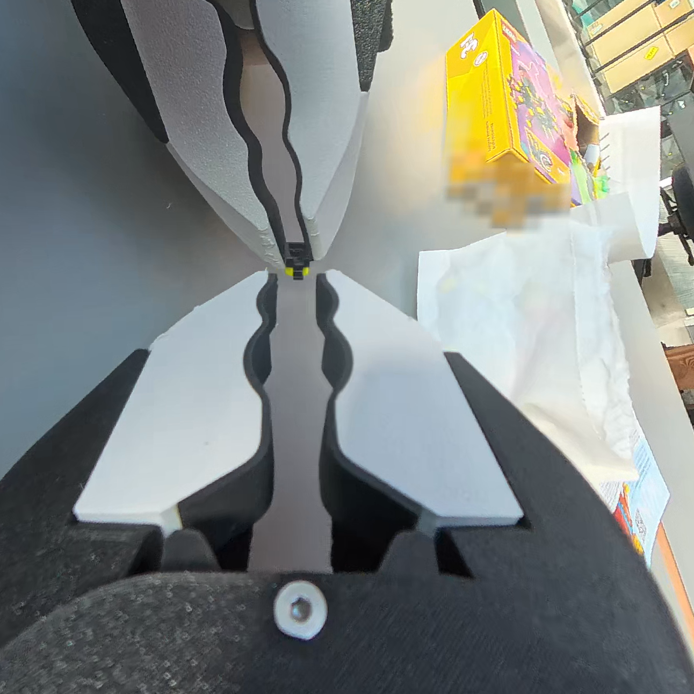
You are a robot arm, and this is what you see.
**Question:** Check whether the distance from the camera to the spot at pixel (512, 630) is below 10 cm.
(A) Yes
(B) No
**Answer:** A

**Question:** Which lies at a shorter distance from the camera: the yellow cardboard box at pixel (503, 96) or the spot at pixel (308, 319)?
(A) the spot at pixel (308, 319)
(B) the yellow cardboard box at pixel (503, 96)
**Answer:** A

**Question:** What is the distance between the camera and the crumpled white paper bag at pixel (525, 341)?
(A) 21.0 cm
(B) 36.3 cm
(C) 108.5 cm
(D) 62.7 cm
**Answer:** A

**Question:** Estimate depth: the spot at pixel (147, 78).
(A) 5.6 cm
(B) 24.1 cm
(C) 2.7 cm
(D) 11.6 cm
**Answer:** D

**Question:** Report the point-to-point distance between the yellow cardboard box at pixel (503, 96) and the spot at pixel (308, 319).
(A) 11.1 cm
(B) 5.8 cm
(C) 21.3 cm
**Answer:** C

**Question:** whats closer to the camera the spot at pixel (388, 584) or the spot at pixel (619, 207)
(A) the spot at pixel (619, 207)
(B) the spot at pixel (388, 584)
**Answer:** B

